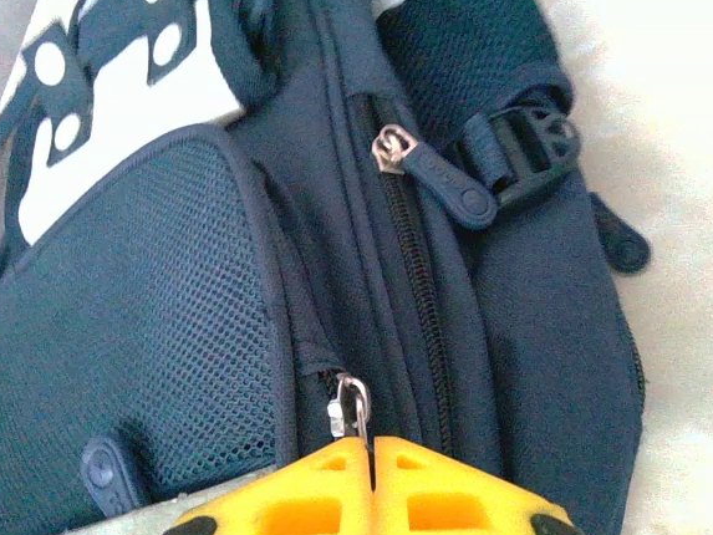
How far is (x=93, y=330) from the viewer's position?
0.144 m

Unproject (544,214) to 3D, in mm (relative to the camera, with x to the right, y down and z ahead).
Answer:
(58, -16, 149)

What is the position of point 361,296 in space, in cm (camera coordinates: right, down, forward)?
(0.1, 0.7, 12.4)

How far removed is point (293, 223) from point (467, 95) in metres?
0.077

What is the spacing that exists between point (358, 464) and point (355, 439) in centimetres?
1.0

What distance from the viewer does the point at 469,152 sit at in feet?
0.479

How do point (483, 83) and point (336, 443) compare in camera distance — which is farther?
point (483, 83)

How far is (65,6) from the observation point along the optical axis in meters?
0.539

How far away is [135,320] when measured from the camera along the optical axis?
0.440ft

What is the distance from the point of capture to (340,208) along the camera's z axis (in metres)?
0.131

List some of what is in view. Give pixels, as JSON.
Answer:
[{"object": "mesh pocket", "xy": [131, 311]}]

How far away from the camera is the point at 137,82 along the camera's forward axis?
0.178 m

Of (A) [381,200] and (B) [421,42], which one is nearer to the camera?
(A) [381,200]

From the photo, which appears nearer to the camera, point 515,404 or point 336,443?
point 336,443

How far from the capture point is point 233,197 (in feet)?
0.397

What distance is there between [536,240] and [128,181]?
0.125m

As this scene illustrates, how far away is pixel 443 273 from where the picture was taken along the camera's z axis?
0.439ft

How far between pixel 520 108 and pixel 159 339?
121mm
